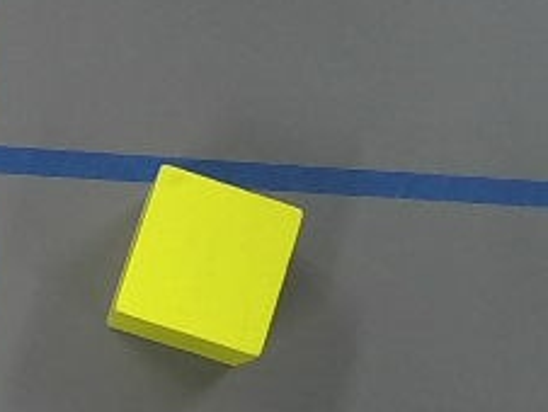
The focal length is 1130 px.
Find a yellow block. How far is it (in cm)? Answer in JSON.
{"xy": [212, 248], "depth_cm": 36.0}
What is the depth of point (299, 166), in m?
0.415
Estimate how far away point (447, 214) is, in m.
0.418
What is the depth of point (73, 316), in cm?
40.4
